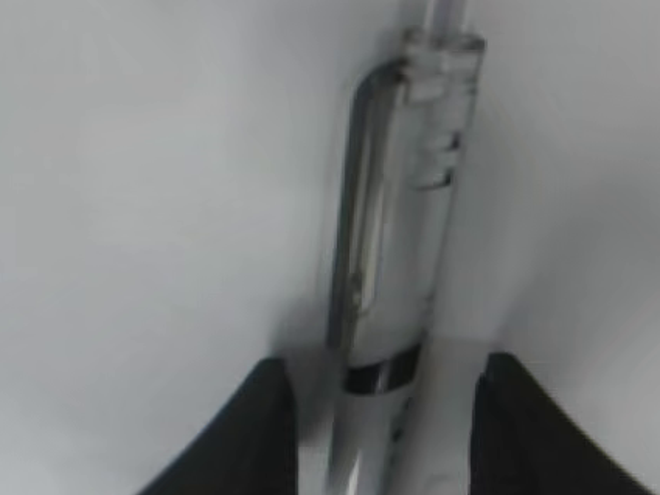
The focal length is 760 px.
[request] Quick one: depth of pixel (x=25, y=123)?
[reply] 0.108 meters
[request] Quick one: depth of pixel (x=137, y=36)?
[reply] 0.103 meters
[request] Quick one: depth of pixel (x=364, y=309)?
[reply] 0.108 meters
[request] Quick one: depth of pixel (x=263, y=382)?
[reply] 0.108 meters
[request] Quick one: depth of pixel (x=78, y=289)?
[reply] 0.118 meters
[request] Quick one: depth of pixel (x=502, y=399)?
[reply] 0.099 meters
